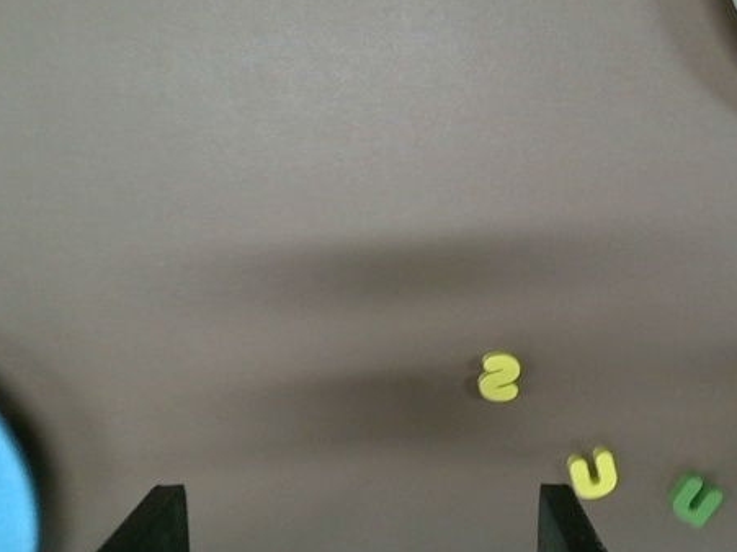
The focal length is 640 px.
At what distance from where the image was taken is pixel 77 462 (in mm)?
341

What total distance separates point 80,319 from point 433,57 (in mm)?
219

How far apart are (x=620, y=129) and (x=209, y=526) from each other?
29.9cm

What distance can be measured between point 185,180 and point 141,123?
3.4cm

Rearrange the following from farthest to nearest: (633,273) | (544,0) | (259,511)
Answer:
1. (259,511)
2. (633,273)
3. (544,0)

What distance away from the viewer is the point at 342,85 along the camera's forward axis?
0.305m

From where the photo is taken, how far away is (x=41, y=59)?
0.999 ft

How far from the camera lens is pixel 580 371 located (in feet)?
1.082

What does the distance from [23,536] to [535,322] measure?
28.1cm

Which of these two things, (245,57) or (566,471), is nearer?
(245,57)

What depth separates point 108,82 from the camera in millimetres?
306

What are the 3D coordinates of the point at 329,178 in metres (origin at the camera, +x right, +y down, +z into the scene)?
(-0.019, -0.048, 0.313)

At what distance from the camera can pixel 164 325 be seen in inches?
12.89

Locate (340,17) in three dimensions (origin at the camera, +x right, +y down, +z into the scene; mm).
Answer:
(-13, -123, 299)

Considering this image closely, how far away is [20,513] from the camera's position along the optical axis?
0.331 metres

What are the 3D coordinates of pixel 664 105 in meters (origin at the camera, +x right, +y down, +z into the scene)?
(0.147, -0.085, 0.305)

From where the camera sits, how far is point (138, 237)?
0.320m

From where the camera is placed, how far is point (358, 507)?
0.345 metres

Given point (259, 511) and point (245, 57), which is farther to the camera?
point (259, 511)

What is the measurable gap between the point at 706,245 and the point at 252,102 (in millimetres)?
241

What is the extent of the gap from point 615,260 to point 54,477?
31.4 cm

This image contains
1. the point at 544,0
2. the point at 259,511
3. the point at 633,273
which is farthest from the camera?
the point at 259,511

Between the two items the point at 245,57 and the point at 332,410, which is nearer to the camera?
the point at 245,57
